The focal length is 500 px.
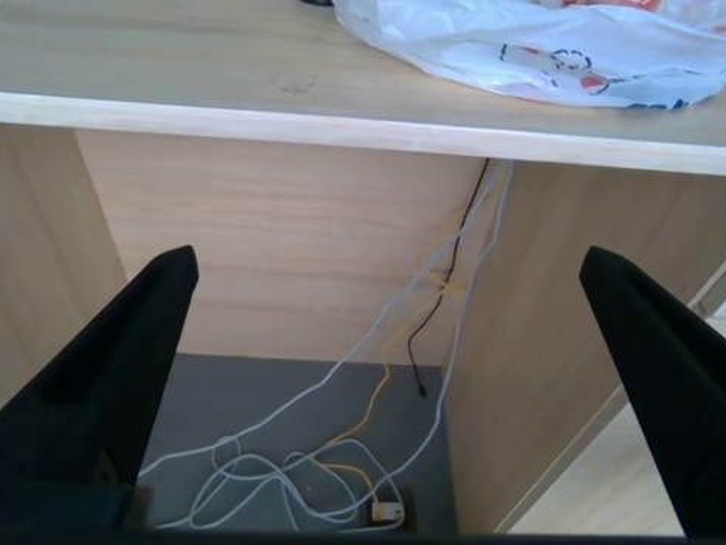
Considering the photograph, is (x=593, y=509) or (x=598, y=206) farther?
(x=593, y=509)

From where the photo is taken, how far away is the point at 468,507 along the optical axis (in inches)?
37.92

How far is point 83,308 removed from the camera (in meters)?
0.88

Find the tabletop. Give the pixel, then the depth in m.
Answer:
[176,76], 0.302 m

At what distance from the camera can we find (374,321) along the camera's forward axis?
1.13 meters

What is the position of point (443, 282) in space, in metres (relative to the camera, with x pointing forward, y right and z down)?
(1.029, 0.164, 0.024)

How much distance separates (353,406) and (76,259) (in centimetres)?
65.9

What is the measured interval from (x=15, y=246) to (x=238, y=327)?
0.53 m

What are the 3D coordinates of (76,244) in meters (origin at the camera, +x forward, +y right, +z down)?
(0.842, -0.490, -0.046)

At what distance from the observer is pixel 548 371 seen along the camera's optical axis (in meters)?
0.67

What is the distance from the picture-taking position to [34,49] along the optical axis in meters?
0.31

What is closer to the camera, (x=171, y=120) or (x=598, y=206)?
(x=171, y=120)

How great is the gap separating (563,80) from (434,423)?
3.170 ft

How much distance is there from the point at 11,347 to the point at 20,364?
3.6 cm

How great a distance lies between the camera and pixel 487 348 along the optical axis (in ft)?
2.95

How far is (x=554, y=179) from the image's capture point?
672 millimetres

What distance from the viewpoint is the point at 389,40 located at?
268 mm

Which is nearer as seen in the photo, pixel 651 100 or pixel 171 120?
pixel 171 120
